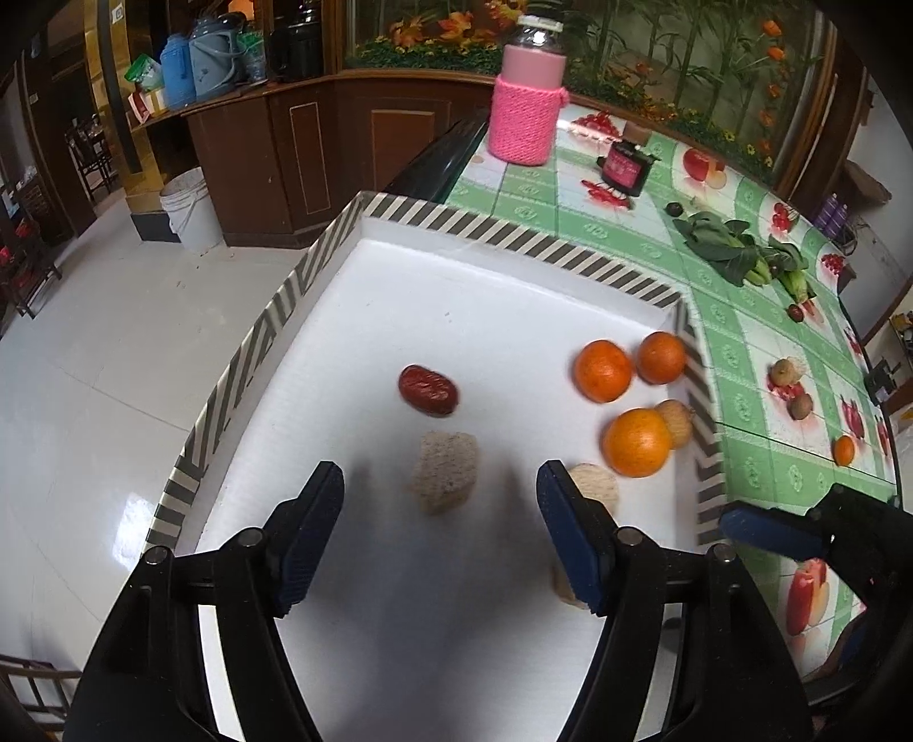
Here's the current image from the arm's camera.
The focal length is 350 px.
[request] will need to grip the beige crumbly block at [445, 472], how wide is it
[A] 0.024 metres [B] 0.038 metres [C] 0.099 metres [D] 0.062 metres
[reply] A
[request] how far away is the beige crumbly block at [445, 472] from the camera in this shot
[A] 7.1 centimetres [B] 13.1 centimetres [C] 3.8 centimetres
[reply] B
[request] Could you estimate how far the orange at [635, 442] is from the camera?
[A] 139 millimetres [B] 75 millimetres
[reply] A
